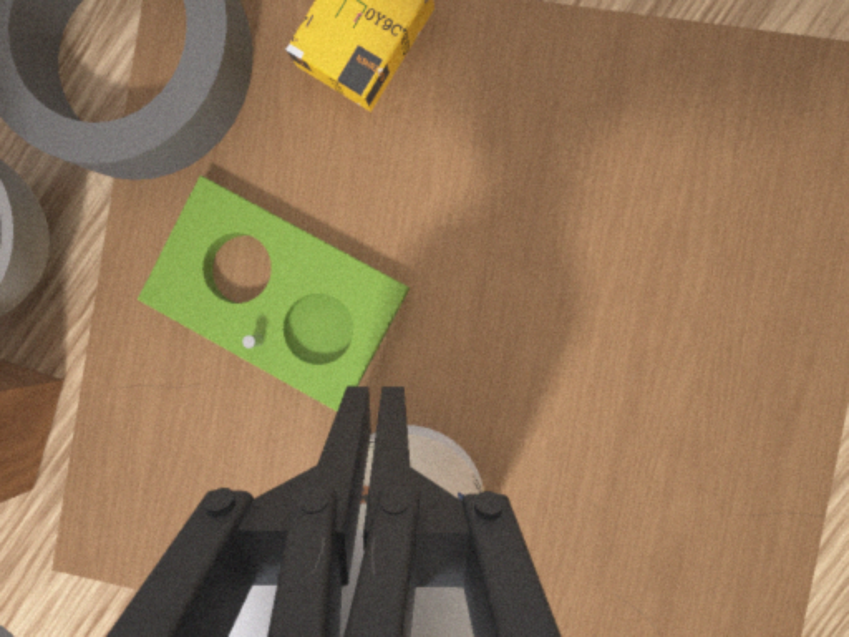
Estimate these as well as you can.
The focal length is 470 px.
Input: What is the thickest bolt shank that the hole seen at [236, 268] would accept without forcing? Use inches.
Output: 1.2 inches.
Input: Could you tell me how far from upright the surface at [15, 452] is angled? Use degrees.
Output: 0 degrees.
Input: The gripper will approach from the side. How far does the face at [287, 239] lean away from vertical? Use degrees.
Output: 90 degrees.
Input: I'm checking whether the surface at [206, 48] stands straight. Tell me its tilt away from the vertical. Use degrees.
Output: 90 degrees.
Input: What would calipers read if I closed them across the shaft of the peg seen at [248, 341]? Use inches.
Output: 0.2 inches.
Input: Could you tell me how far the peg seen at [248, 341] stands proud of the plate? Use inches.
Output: 0.4 inches.
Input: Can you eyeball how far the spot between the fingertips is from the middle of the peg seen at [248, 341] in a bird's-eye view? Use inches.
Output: 2.7 inches.
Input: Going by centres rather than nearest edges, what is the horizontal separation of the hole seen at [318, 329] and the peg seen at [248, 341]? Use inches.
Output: 1.0 inches.
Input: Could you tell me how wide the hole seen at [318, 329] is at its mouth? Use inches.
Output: 1.2 inches.
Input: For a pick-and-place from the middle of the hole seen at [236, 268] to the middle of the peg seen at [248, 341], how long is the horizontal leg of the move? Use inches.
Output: 1.3 inches.
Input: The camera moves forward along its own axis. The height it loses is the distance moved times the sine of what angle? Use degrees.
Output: 86 degrees.
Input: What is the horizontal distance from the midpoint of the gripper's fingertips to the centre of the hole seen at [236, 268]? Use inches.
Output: 3.4 inches.
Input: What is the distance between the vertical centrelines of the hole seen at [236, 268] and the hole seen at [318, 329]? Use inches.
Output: 1.7 inches.
